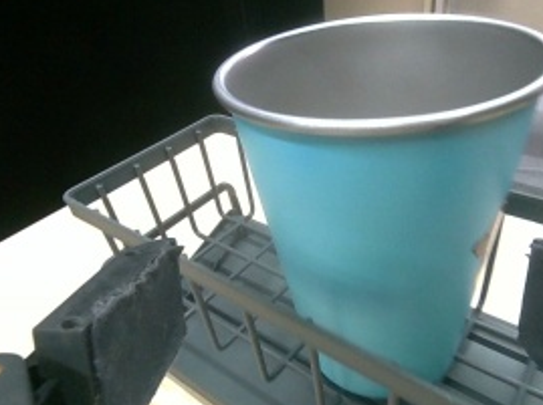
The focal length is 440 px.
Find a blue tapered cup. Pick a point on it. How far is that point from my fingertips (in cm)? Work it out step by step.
Where the fingertips would meet: at (344, 257), depth ≈ 11.2 cm
Blue tapered cup: at (380, 103), depth ≈ 16.1 cm
Forward = object depth - fingertip depth = 16.1 - 11.2 = 4.9 cm
Right of the fingertips ≈ 1.7 cm
Down from the fingertips ≈ -5.3 cm
Distance = √(forward² + right² + down²) = √(4.9² + 1.7² + (-5.3)²) = 7.4 cm
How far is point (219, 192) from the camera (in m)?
0.265
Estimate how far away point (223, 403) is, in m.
0.205
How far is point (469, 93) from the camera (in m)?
0.146
